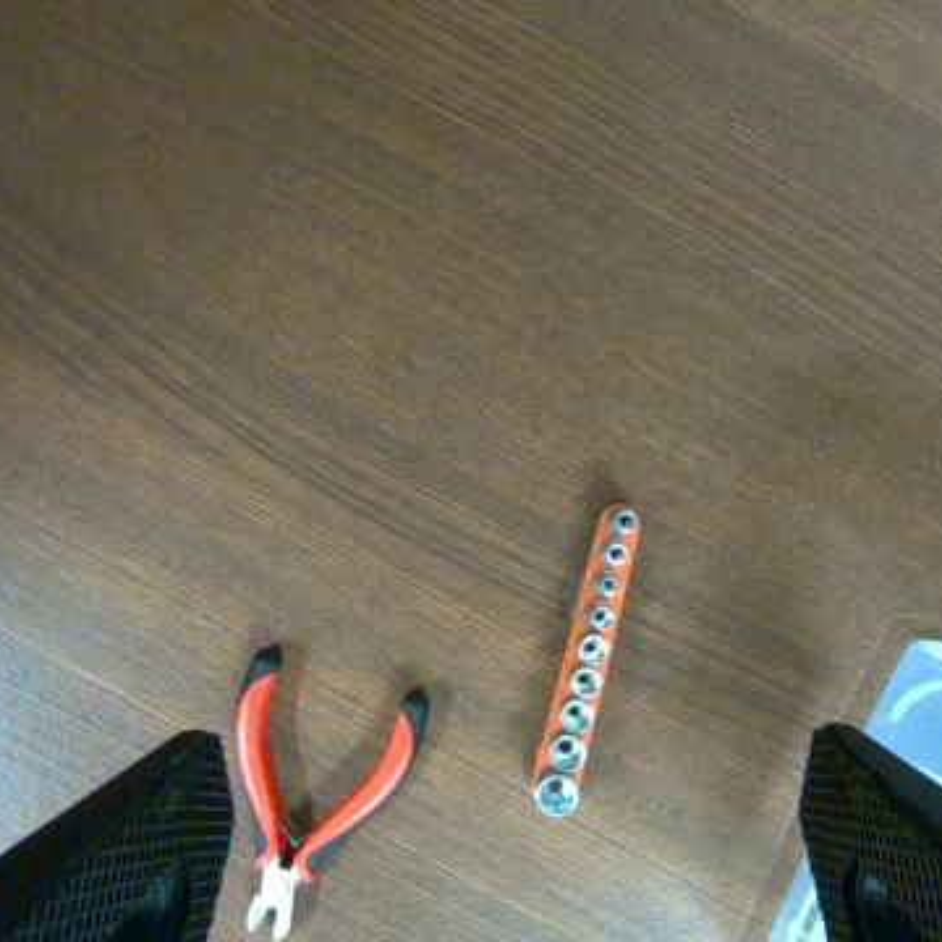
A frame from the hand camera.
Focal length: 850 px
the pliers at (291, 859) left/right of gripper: left
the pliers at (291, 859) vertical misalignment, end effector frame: 20 centimetres down
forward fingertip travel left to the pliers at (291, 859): 15 centimetres
